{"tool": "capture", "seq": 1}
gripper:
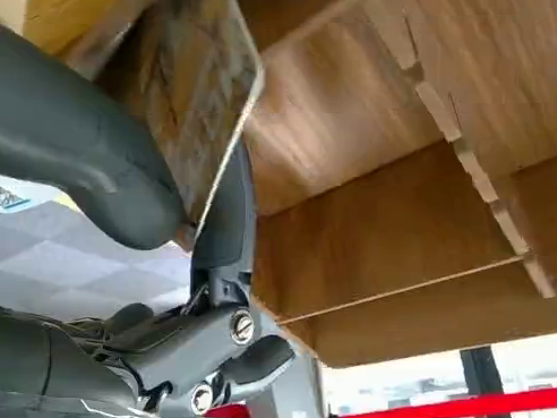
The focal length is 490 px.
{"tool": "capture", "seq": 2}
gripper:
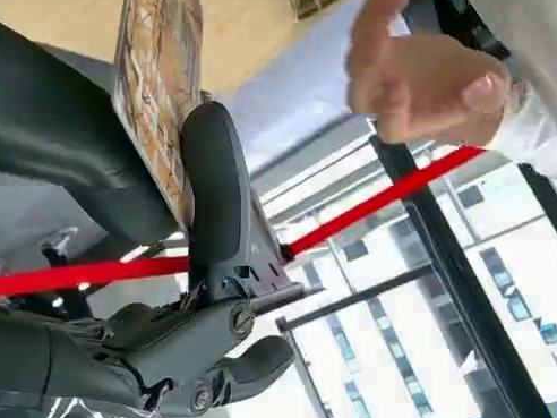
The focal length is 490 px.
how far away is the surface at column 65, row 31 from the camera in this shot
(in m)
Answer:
0.428 m
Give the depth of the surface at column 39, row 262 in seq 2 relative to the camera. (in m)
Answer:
3.350 m
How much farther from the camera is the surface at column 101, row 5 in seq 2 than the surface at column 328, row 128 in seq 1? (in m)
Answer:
0.208 m
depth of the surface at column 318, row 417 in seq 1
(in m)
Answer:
1.346 m
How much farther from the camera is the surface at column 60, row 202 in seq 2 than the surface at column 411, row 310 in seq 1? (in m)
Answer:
2.340 m
